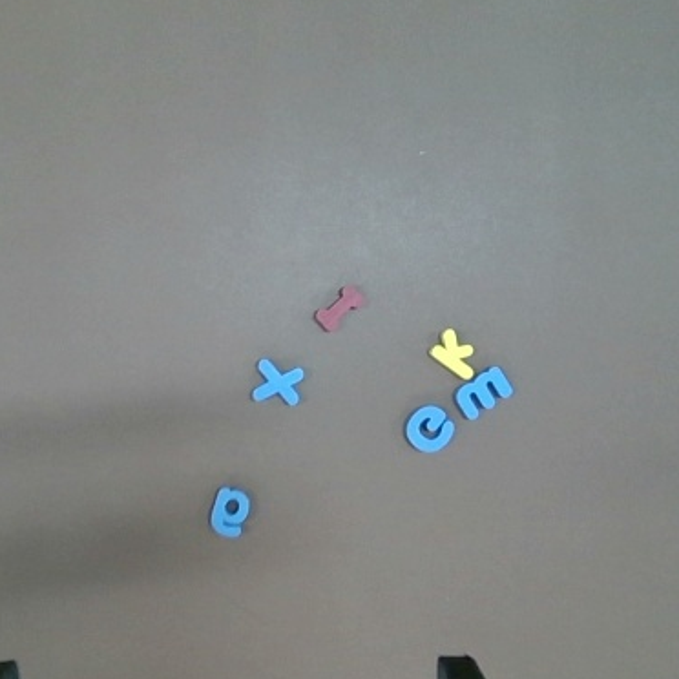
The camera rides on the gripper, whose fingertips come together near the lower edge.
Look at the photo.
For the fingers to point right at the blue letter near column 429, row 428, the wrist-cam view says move up.
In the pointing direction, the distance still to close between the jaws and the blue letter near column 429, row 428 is 33.1 cm.
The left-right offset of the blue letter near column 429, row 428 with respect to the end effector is 12.0 cm to the right.
